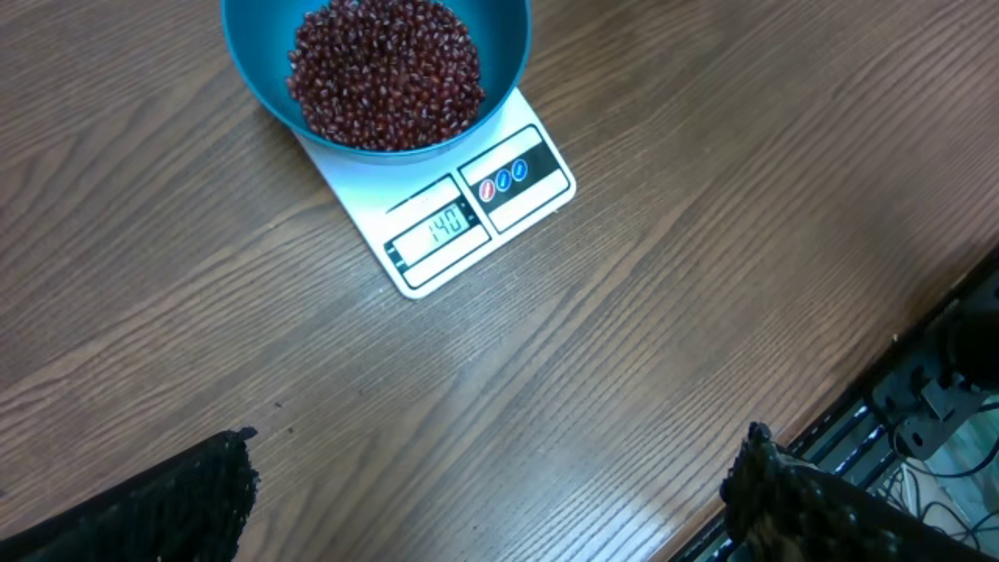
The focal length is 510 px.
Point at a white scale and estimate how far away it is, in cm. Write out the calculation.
Pixel: (467, 219)
Endpoints: (354, 222), (530, 107)
Span in pixels = √((530 − 354)² + (222 − 107)²) = 210 px
Actual span ≈ 15.3 cm
Depth = focal length × actual span ÷ span in pixels = 510 × 15.3 ÷ 210 = 37.2 cm
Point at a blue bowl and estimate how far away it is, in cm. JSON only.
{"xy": [375, 77], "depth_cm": 32.3}
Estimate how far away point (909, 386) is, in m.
0.391
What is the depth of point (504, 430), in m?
0.365
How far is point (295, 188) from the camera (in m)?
0.360
